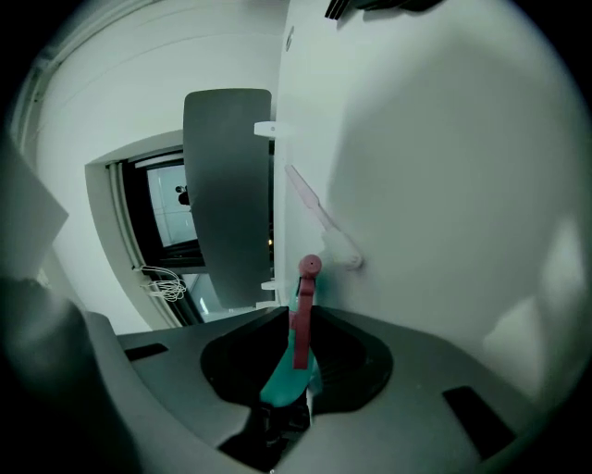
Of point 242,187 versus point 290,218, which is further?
point 242,187

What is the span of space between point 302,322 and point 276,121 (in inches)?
17.26

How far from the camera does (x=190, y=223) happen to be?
9.298 feet

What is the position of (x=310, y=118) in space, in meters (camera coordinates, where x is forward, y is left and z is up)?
(0.120, -0.013, 0.127)

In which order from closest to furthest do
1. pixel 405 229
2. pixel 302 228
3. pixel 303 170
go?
pixel 405 229 → pixel 303 170 → pixel 302 228

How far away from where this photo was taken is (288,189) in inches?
9.18

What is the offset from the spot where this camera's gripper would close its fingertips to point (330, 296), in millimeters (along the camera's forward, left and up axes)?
(7, -35, 4)

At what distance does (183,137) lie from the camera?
25.3 centimetres

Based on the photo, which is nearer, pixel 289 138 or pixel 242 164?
pixel 289 138

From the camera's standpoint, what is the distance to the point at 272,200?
442mm

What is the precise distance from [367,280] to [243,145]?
41.1cm

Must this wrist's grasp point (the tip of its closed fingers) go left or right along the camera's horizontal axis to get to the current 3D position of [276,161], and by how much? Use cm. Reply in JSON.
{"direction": "left", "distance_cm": 5.1}

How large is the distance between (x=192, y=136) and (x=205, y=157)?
0.07 metres

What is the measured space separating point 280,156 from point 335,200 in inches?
9.59

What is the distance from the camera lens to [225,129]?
28.2 cm

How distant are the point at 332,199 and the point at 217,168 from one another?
0.37m

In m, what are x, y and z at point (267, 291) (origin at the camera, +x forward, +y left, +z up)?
(0.584, 0.133, -0.223)

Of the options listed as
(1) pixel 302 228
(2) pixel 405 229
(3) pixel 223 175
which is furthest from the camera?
(3) pixel 223 175

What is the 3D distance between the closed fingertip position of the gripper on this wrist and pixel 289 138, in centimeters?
24.0

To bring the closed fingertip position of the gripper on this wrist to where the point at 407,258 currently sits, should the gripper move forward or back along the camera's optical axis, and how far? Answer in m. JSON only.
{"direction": "back", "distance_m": 0.058}

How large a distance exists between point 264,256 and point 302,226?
353mm

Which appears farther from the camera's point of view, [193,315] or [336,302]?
[193,315]

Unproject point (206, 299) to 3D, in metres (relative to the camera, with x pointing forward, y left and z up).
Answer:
(1.473, 1.128, -0.732)

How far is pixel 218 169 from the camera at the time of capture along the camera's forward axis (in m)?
0.33

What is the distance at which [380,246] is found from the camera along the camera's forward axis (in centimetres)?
6.2

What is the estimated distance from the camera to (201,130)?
26.3 cm

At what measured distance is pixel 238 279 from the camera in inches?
19.85
